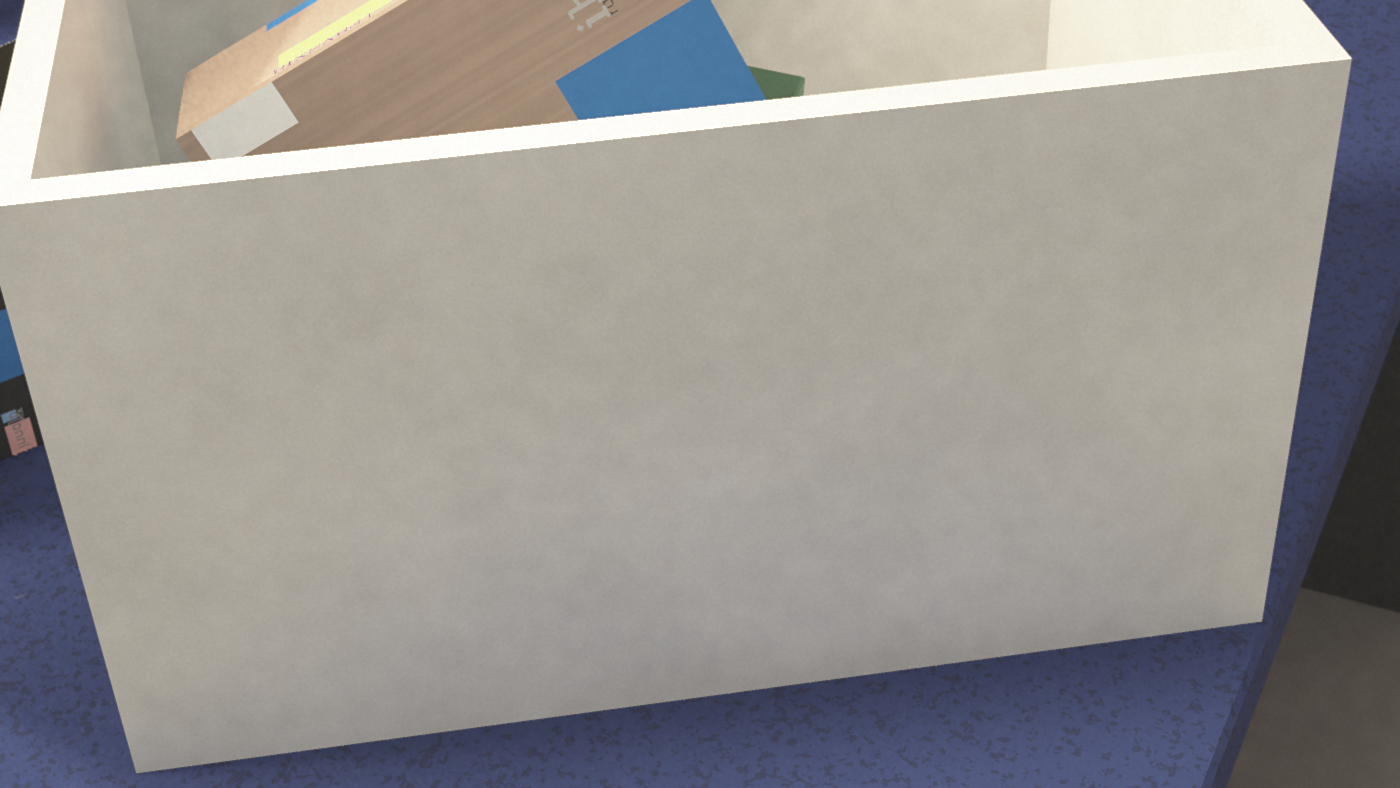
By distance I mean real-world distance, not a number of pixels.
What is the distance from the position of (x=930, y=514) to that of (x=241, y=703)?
180 millimetres

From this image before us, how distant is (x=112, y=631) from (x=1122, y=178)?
264 mm

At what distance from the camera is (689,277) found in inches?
19.22

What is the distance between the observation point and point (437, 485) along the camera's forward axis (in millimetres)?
512

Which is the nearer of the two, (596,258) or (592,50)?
(596,258)

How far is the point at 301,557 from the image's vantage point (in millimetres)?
519

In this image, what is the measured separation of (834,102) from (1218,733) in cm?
19.8

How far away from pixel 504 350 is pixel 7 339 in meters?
0.22

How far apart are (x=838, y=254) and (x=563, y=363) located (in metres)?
0.07

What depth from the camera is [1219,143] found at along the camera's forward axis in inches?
19.23

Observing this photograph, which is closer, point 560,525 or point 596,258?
point 596,258

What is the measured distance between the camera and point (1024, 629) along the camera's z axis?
0.57 meters

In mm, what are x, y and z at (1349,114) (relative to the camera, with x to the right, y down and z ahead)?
(240, -103, 797)

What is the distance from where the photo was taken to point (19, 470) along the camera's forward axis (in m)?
0.66

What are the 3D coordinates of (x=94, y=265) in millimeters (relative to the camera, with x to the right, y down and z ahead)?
(-130, -28, 463)

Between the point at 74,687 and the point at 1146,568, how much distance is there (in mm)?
287

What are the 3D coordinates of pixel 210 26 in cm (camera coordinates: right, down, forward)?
(-14.5, -10.9, 64.0)

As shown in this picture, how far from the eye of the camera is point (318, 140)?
21.13 inches

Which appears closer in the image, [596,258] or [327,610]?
[596,258]

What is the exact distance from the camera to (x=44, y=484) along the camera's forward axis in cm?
65.0

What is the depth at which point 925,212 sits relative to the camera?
48.7cm
